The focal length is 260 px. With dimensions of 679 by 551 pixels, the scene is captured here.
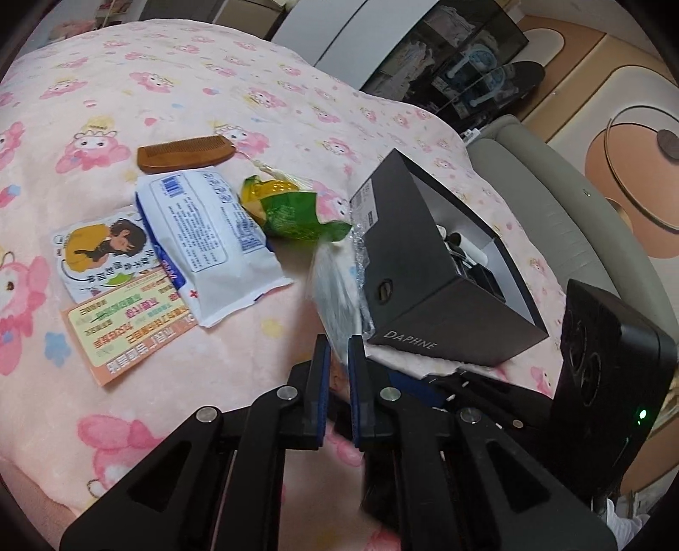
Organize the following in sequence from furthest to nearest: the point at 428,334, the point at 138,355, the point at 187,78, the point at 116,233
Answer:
the point at 187,78
the point at 428,334
the point at 116,233
the point at 138,355

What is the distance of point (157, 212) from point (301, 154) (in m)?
0.25

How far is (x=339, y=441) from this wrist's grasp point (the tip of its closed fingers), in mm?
91

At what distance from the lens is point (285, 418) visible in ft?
0.23

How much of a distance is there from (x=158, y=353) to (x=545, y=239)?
114.4 centimetres

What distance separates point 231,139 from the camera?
0.929 ft

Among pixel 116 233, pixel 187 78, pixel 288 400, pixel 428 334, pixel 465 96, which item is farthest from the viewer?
pixel 465 96

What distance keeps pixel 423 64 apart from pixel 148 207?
2.16 m

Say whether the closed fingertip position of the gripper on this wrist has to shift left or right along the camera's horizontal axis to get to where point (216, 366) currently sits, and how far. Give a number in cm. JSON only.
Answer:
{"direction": "left", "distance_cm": 7.6}

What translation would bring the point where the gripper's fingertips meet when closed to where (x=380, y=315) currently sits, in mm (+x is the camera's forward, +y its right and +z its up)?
(105, 40, -1)

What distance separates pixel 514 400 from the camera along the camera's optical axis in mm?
114

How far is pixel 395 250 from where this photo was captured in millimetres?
251

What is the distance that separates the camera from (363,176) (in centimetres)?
43.6

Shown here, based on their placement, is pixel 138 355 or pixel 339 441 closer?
pixel 138 355

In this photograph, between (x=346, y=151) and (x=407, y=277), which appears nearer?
(x=407, y=277)

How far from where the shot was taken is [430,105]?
5.569 feet

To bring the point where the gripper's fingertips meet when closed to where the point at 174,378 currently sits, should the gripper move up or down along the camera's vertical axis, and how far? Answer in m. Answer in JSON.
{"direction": "down", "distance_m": 0.025}

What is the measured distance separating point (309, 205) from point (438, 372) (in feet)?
0.75

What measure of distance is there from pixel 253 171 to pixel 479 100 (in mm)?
2271

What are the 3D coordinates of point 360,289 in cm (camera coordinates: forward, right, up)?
(27.2, 2.4, -1.3)

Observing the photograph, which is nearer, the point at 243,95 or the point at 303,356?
the point at 303,356

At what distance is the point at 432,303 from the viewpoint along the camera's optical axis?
0.20 m

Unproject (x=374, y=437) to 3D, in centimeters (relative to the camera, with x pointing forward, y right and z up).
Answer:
(6.2, 1.0, -4.5)

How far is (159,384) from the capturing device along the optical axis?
0.377 ft

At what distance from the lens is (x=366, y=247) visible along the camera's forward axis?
0.972ft

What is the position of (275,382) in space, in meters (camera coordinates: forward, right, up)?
(0.162, -0.042, -0.071)

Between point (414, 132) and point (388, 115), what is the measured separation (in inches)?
5.27
